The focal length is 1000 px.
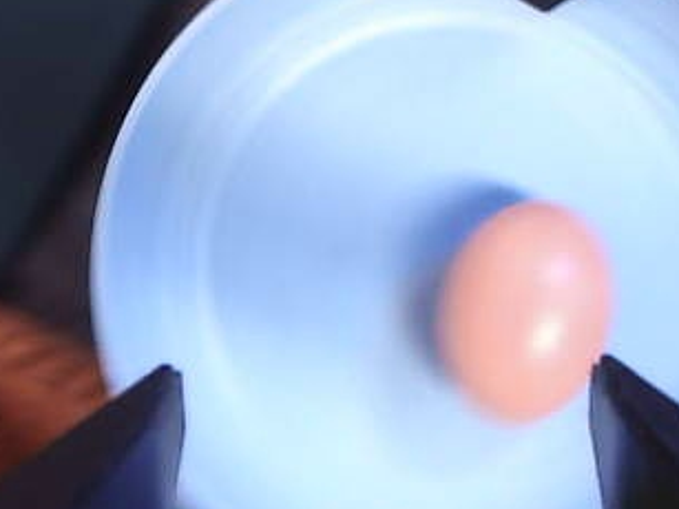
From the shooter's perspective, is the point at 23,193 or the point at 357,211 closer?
the point at 357,211

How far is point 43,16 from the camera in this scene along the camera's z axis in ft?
1.255

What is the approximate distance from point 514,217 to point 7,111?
205 millimetres

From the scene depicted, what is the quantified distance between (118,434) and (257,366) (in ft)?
0.622

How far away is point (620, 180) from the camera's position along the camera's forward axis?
299mm

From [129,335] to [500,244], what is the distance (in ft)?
0.346

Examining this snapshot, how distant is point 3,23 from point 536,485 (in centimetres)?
25.6

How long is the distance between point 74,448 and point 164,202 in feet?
0.639

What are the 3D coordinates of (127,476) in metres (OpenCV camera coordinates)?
(-0.021, 0.022, 0.106)

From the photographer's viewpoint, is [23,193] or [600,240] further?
[23,193]

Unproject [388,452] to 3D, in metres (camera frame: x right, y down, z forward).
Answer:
(0.014, 0.056, 0.292)

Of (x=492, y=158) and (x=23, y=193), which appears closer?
(x=492, y=158)

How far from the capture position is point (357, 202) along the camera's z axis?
304 mm

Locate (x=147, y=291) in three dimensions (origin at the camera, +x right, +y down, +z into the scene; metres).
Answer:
(-0.054, 0.010, 0.292)

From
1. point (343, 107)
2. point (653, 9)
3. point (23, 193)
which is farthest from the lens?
point (23, 193)

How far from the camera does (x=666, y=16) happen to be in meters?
0.285

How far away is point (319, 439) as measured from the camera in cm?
29.3

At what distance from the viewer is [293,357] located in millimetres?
298

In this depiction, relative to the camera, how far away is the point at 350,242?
0.994ft

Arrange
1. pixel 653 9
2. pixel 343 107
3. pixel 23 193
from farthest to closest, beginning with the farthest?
pixel 23 193
pixel 343 107
pixel 653 9

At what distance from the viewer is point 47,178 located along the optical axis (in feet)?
1.226

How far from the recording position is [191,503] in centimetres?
27.1
